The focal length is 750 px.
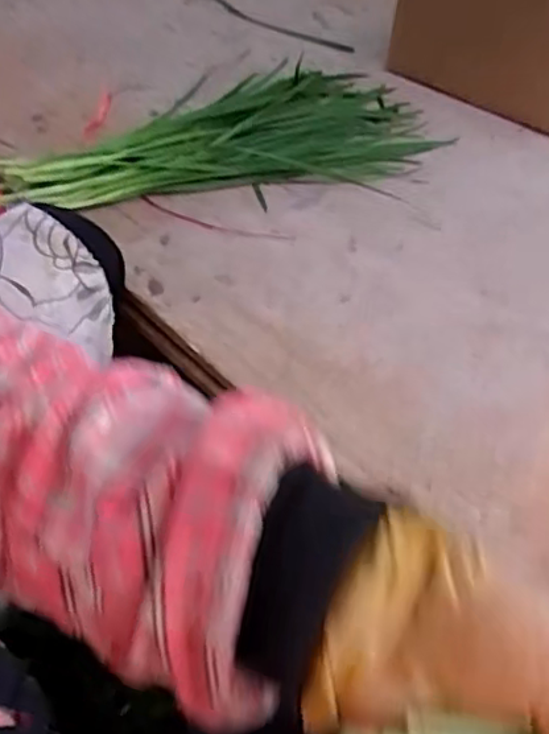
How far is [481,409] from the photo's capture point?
54.8 cm

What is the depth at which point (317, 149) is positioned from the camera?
74.6 cm

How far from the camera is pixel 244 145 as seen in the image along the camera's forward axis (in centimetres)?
69.7

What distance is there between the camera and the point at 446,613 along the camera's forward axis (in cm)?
19.9

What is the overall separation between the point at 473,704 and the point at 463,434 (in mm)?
347

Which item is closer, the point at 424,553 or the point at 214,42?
the point at 424,553

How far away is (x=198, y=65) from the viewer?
882mm

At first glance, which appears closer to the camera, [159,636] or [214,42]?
[159,636]

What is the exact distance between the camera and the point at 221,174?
69.1cm

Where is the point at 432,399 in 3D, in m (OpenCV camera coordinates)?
(0.114, 0.024, 0.552)

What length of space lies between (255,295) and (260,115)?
219mm

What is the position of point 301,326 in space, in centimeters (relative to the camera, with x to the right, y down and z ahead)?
(2.0, -3.1, 57.6)

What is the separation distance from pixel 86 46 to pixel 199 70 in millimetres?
132

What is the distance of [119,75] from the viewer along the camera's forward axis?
78.3 centimetres

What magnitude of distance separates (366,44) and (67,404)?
0.80 metres

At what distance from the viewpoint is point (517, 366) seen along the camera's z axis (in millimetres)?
573

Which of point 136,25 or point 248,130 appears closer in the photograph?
point 248,130

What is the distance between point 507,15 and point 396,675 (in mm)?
850

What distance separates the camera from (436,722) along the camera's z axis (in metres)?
0.20

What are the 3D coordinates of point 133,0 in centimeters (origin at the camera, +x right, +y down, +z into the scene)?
(-18.6, -48.3, 98.9)

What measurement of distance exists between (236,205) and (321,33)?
39.0 centimetres

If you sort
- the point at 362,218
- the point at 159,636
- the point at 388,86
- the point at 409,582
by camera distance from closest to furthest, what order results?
the point at 409,582, the point at 159,636, the point at 362,218, the point at 388,86

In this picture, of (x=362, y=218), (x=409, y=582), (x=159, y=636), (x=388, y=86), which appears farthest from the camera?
(x=388, y=86)
